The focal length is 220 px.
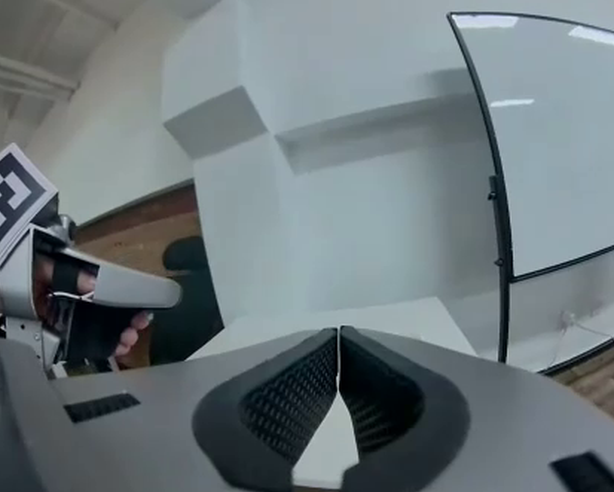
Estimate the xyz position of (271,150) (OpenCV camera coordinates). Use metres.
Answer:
(-0.138, -0.347, 0.781)

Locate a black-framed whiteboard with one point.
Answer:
(577, 147)

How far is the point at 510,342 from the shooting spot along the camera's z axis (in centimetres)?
76.4

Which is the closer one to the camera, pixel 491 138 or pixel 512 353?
pixel 491 138

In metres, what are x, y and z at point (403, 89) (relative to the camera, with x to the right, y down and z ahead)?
(0.327, -0.537, 0.616)

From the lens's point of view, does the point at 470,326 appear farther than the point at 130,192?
No

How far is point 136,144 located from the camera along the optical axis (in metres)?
1.07

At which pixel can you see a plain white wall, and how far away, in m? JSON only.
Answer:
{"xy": [348, 57], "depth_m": 0.645}

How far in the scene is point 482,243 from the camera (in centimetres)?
75.8

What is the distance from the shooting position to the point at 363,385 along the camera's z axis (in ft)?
0.29

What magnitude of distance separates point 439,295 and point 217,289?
94.2 cm

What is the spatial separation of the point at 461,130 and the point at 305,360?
1.00 metres

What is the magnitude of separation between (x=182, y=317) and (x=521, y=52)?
5.663ft

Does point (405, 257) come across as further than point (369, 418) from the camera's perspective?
Yes

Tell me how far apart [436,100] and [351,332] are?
33.94 inches

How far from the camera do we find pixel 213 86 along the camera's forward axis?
650mm

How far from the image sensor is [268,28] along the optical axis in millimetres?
706

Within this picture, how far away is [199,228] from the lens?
1172 millimetres

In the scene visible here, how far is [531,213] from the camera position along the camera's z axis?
0.45 m
